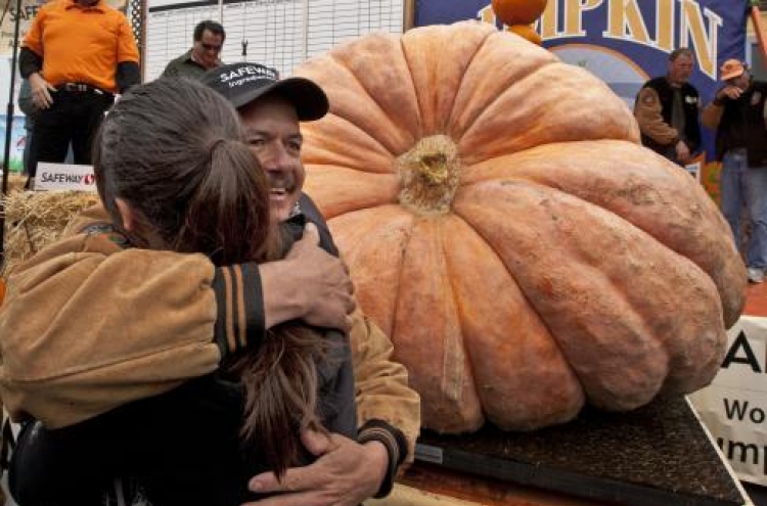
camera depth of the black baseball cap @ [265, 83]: 2.17 m
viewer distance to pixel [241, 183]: 1.70 m
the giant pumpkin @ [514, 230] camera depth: 2.61 m
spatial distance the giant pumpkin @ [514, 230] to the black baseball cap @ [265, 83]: 0.79 m
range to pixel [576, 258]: 2.57 m
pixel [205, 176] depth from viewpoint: 1.69 m
